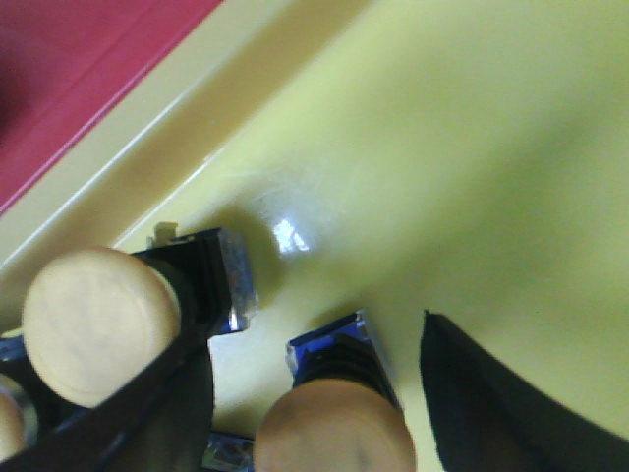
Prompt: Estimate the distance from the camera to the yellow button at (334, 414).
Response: about 10.7 cm

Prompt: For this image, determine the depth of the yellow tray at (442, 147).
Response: about 17.5 cm

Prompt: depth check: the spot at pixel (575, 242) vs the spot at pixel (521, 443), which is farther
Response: the spot at pixel (575, 242)

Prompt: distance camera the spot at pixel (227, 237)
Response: about 16.6 cm

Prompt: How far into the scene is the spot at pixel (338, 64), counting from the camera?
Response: about 17.7 cm

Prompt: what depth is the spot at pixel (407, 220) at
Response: about 17.8 cm

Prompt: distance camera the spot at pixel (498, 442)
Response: about 7.2 cm

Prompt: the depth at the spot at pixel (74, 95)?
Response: about 15.7 cm

